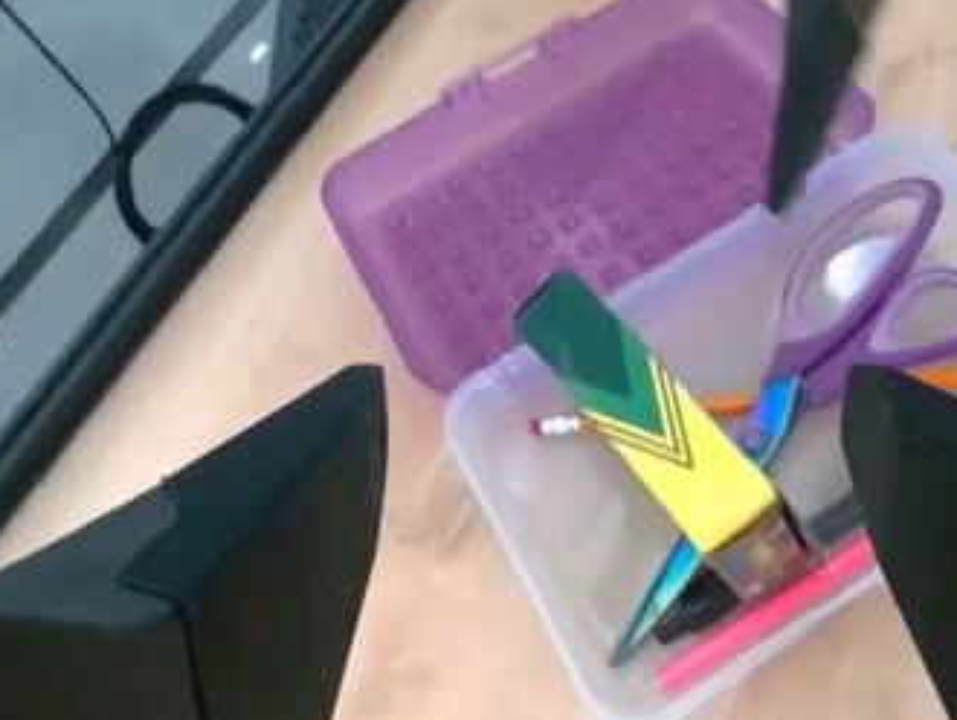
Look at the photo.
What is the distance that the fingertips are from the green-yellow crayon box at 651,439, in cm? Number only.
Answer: 16.5
